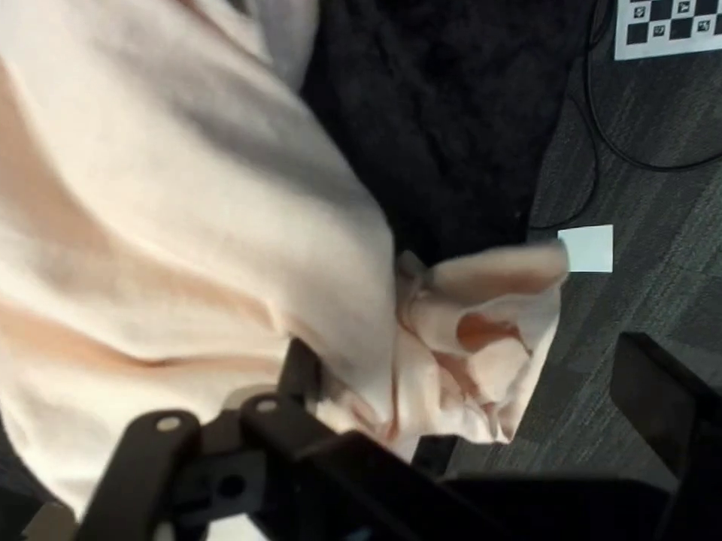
Please report the distance between the lens and the surface at (156,476). (Unit: millimeters) about 92 millimetres
Compute the depth of the surface at (429,316) in camera coordinates. (Unit: millimeters) about 166 millimetres
So how far is the surface at (37,134) from the black table near (452,128) in millimeters? about 114 millimetres
What depth does the camera see the black table near (452,128) at in millimeters? about 154 millimetres
